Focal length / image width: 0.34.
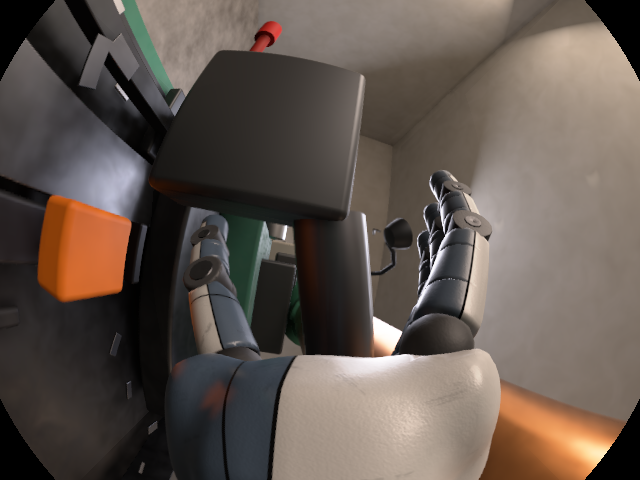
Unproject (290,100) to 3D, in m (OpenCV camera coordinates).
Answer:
(-0.027, -0.126, 0.165)

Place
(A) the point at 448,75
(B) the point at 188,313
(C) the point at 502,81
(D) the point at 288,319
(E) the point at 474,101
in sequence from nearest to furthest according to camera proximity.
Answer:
(B) the point at 188,313 → (D) the point at 288,319 → (C) the point at 502,81 → (E) the point at 474,101 → (A) the point at 448,75

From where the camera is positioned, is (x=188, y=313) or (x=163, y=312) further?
(x=188, y=313)

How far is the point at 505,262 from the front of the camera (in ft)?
5.223

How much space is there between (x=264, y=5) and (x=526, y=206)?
4.023 m

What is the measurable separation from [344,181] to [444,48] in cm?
362.8

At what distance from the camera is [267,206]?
0.158 m

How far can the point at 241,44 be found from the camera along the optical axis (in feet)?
6.122

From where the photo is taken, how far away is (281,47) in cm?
244.1

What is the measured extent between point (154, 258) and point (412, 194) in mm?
4025

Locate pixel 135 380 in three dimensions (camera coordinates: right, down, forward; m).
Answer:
(-0.401, 0.306, 0.271)

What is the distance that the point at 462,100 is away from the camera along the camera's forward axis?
2.333 m

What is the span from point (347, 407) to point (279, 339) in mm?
669

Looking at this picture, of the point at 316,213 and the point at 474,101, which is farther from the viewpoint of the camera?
the point at 474,101

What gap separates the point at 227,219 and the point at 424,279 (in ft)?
1.566

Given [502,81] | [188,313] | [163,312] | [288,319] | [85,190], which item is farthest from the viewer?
[502,81]

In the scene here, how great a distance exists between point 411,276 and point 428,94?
10.605 ft

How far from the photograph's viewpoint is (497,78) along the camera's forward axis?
1.557 meters

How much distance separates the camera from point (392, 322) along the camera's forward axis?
11.405 ft

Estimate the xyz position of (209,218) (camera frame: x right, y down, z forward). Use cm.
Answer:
(-7.3, -1.4, 13.0)

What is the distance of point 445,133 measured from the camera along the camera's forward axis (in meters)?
2.801

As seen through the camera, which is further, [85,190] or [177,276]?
[177,276]

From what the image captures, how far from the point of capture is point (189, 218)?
32.8 cm
